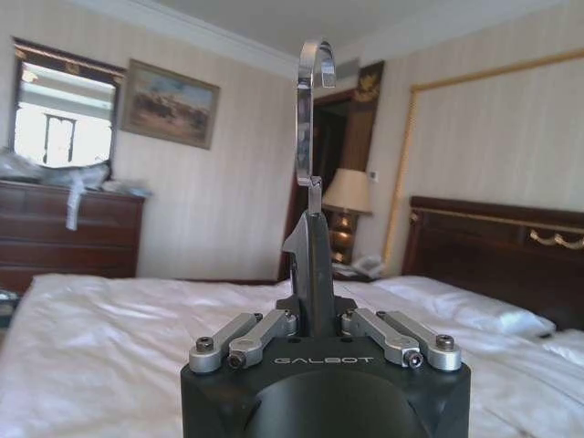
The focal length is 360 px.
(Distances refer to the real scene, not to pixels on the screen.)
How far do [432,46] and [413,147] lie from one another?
2.403 feet

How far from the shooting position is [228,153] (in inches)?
143.48

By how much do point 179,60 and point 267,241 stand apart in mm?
1997

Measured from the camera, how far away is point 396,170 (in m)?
2.737

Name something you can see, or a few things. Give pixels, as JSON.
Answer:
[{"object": "clothes hanger", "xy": [304, 137]}]

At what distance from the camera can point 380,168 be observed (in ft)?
9.462

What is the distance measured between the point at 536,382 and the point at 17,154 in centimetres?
317.4

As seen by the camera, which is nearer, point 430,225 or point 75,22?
point 430,225

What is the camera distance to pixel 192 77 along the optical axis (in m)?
3.360

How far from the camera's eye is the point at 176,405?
28.10 inches

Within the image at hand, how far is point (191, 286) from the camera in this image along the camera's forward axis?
153.2 centimetres

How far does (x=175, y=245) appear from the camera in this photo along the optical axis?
11.472 feet

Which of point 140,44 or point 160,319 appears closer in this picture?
point 160,319

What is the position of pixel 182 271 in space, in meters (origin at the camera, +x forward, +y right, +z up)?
(3.568, -1.111, -0.475)

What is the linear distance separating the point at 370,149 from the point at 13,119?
278.3cm

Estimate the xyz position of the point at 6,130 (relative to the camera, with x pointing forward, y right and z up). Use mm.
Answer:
(2687, -2166, 701)

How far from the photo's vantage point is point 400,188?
106.03 inches

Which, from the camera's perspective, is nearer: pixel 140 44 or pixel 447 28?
pixel 447 28
